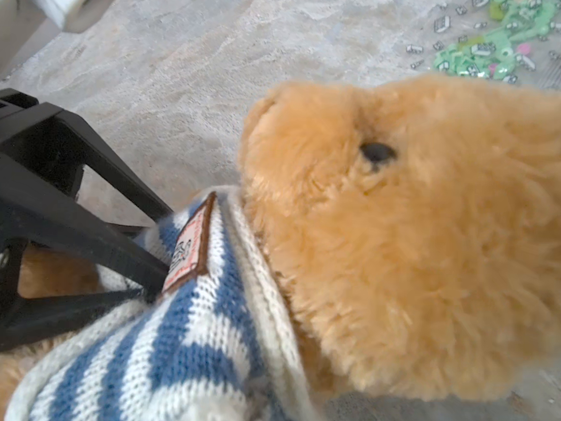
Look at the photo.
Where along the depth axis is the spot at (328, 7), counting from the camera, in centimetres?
32.0 cm

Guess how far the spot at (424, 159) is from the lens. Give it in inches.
3.8 in

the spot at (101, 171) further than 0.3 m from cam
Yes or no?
no

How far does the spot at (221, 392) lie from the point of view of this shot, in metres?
0.072 m

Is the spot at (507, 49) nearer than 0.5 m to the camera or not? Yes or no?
yes

